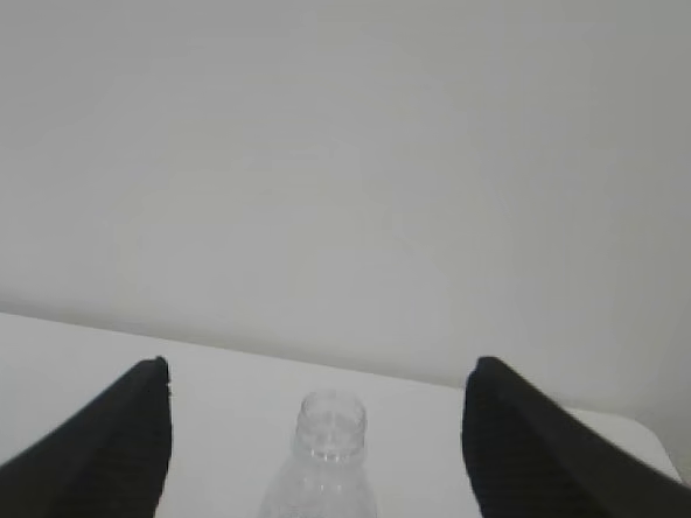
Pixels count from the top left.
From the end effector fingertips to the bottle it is 170 mm.
